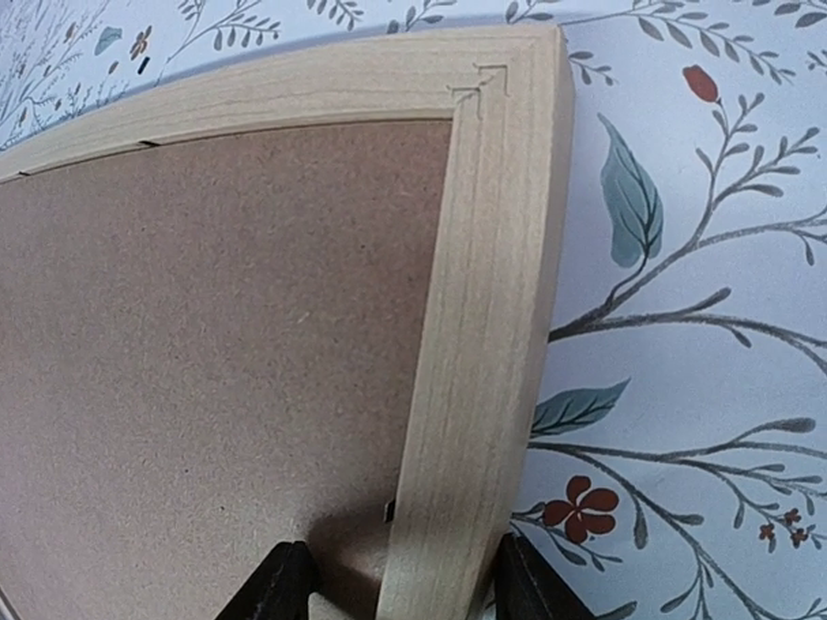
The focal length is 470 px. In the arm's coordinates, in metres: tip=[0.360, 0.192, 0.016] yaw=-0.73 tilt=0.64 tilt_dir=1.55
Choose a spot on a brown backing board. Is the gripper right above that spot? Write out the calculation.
Brown backing board: pixel (188, 346)
Spot straight below the gripper: (401, 562)
Offset right in the picture ≈ -0.065 m
Offset up in the picture ≈ 0.049 m
Picture right, in the arm's axes = (cos(yaw), sin(yaw)) = (cos(-0.73), sin(-0.73)) = (0.745, -0.667)
Picture up, in the arm's axes = (-sin(yaw), cos(yaw)) = (0.667, 0.745)
Move = offset right · picture right + offset up · picture up = -0.065 · (0.745, -0.667) + 0.049 · (0.667, 0.745) = (-0.016, 0.080) m
Goal = tip + move = (0.360, 0.192) + (-0.016, 0.080) = (0.344, 0.272) m
Length of the move = √((-0.016)² + 0.080²) = 0.082 m
Lined up (within 0.02 m)? 0.082 ≥ 0.02, so no
